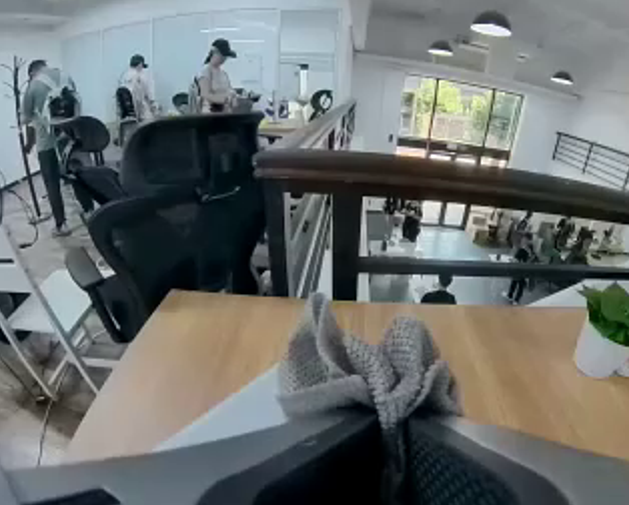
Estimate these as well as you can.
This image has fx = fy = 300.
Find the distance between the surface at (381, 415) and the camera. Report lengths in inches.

3.5 inches

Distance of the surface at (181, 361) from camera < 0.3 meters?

no

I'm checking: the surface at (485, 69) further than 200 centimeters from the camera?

yes

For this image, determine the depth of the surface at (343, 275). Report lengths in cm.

70.4 centimeters

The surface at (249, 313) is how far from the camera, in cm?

58.9 centimeters

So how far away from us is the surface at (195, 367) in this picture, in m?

0.477 meters

